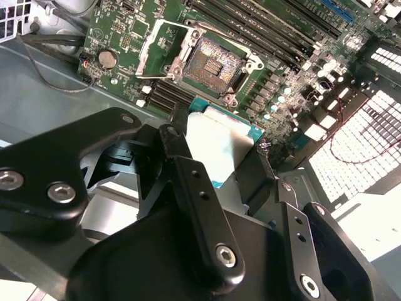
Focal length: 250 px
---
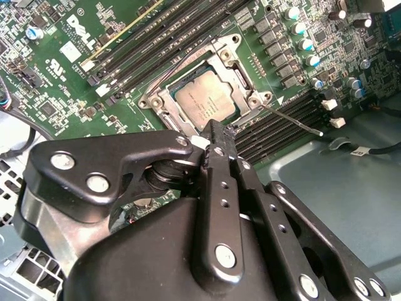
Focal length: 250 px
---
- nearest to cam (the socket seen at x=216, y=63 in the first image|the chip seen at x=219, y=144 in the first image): the chip
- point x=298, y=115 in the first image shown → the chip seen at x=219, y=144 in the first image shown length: 21.6 centimeters
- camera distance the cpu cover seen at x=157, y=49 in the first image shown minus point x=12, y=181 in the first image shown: 22.6 centimeters
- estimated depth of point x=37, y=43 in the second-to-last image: 29.3 centimeters
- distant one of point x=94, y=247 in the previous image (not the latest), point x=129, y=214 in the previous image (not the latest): point x=129, y=214 in the previous image (not the latest)
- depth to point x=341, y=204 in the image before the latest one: 25.1 centimeters
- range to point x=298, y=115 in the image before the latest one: 32.6 centimeters
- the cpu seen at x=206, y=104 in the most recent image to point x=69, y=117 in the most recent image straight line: 12.6 centimeters
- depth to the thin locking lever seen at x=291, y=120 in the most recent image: 18.7 centimeters
